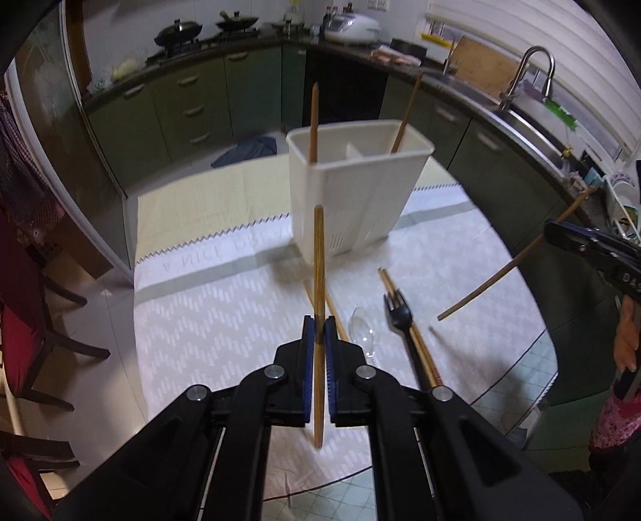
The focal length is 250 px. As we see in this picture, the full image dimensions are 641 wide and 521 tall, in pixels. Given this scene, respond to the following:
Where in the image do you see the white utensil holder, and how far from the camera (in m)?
(361, 200), 0.237 m

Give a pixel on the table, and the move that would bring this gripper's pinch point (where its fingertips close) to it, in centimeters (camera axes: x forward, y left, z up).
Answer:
(200, 320), offset (13.4, 13.9, -3.3)

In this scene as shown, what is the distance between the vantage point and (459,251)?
0.35 metres

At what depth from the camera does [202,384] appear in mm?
227

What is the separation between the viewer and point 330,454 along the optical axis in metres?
0.20

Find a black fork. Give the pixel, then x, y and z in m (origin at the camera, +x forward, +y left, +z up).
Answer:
[399, 316], at (0.273, -0.095, -0.062)

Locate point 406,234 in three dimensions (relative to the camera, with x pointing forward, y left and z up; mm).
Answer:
(354, -133, 45)

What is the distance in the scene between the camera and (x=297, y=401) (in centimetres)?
6.8

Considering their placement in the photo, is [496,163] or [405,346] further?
[496,163]

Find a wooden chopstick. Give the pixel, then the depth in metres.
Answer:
(319,260), 0.140 metres

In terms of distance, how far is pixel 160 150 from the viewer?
1223 millimetres

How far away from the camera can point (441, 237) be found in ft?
1.17

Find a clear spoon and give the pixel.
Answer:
[363, 332]

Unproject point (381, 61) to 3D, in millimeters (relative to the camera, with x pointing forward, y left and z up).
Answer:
(767, -274, 869)

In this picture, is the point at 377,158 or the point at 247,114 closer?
the point at 377,158

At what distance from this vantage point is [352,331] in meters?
0.27

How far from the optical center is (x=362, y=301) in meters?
0.29

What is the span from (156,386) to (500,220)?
1.04 meters

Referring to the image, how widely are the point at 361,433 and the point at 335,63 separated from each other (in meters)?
1.37

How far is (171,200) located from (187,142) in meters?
1.33

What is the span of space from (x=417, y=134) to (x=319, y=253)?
19.3 cm
